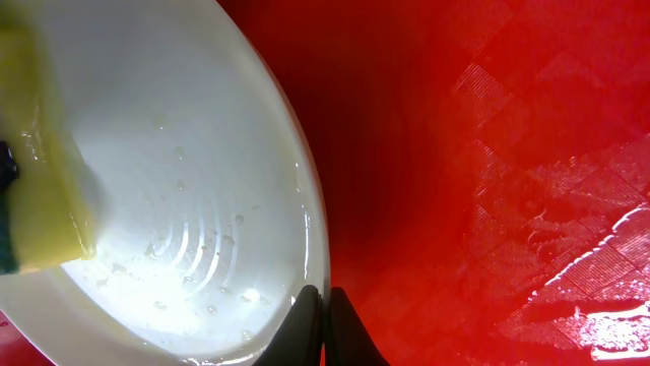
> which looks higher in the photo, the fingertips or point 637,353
the fingertips
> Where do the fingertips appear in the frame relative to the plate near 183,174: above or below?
below
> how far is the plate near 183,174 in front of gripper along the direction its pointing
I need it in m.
~0.034 metres
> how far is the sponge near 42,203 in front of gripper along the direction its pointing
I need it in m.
~0.045 metres
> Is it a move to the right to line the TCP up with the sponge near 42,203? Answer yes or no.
no
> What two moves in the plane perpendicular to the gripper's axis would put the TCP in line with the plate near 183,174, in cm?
left by 4.9 centimetres and up by 2.6 centimetres
